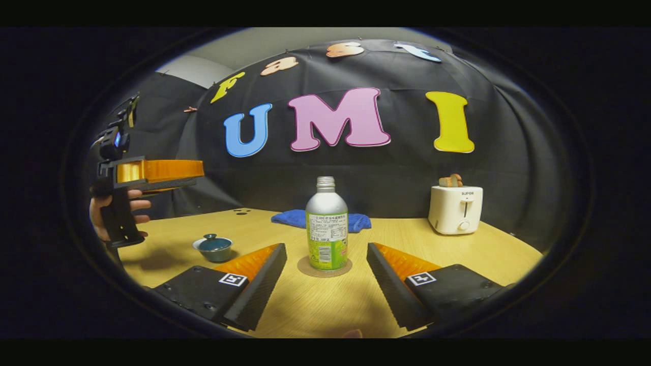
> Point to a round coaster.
[324, 274]
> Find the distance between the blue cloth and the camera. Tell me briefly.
The camera is 572 mm from the blue cloth.
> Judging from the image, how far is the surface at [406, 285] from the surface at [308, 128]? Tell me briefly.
Approximately 587 mm.
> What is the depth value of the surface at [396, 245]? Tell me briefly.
That's 343 mm.
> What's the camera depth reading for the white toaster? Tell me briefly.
Depth: 295 mm.
